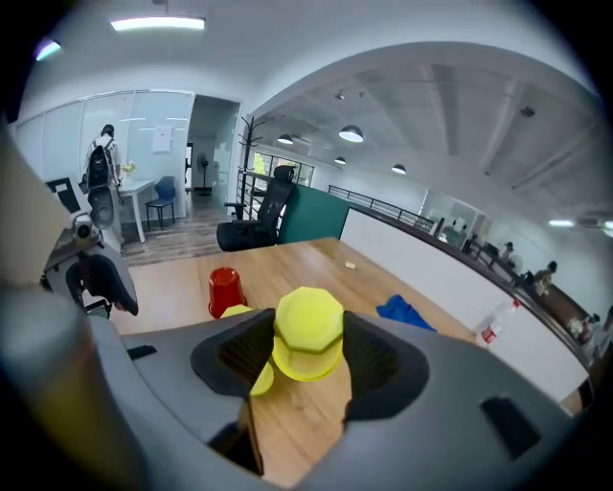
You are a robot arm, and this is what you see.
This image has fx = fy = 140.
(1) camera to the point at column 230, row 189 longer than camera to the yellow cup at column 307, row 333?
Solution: yes
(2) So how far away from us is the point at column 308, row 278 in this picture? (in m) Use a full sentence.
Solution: Relative to the camera, the point at column 308, row 278 sits at a depth of 0.493 meters.
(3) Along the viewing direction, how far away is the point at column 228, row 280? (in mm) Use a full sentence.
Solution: The distance between the lens and the point at column 228, row 280 is 206 millimeters.
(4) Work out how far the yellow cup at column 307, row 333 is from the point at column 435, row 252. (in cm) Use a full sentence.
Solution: The distance of the yellow cup at column 307, row 333 from the point at column 435, row 252 is about 65.9 centimeters.
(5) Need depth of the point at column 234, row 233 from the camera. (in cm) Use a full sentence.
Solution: Looking through the camera, the point at column 234, row 233 is about 128.3 centimeters away.
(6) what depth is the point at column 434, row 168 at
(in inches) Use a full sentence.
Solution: The point at column 434, row 168 lies at roughly 145.2 inches from the camera.
